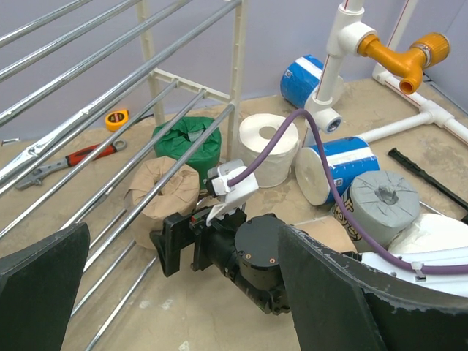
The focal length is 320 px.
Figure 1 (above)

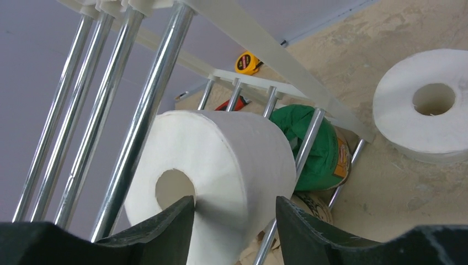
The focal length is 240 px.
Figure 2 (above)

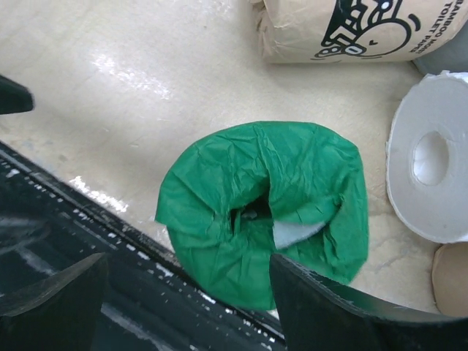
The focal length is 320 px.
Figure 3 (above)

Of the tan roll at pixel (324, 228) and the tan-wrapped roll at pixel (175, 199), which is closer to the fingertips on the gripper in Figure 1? the tan-wrapped roll
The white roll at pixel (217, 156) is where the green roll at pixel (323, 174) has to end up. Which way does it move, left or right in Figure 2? left
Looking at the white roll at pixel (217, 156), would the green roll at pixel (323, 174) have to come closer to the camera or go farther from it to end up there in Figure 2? closer
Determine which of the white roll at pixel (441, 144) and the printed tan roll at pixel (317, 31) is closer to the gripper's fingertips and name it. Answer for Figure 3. the printed tan roll
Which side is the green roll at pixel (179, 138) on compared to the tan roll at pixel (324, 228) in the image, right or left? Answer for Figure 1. left
